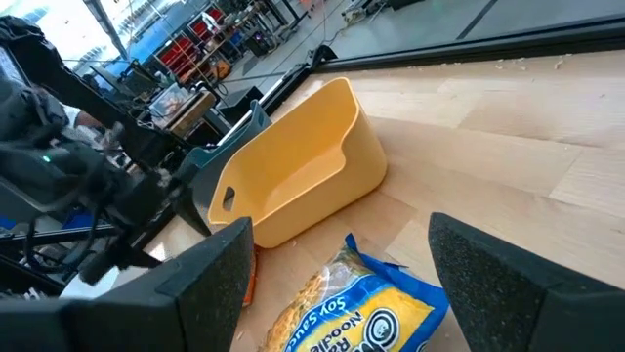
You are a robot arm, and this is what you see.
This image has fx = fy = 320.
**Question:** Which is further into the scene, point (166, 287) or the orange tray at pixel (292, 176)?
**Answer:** The orange tray at pixel (292, 176)

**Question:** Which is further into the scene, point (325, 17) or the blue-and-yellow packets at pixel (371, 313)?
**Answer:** Point (325, 17)

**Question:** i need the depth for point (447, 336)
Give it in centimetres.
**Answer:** Approx. 19.4 centimetres

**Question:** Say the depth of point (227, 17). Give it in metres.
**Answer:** Approx. 4.071 metres

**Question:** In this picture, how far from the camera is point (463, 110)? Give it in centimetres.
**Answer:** Approx. 32.6 centimetres

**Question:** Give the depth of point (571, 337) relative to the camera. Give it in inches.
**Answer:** Approx. 2.0 inches

